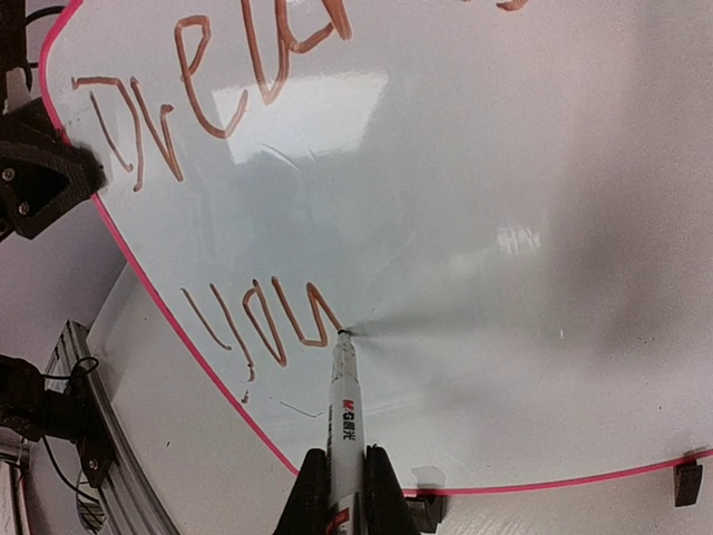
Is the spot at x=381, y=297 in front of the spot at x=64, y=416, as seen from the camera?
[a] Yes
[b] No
a
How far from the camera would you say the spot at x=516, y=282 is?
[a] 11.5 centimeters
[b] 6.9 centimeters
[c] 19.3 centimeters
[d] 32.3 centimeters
a
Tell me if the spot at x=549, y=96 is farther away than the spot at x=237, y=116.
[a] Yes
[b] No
b
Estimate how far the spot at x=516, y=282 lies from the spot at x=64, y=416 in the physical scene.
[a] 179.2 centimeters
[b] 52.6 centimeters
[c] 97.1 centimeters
b
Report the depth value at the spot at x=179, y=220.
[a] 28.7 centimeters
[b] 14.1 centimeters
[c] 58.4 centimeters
b
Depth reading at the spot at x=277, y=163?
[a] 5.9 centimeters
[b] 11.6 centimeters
b
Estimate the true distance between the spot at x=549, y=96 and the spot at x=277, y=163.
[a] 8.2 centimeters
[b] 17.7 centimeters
a
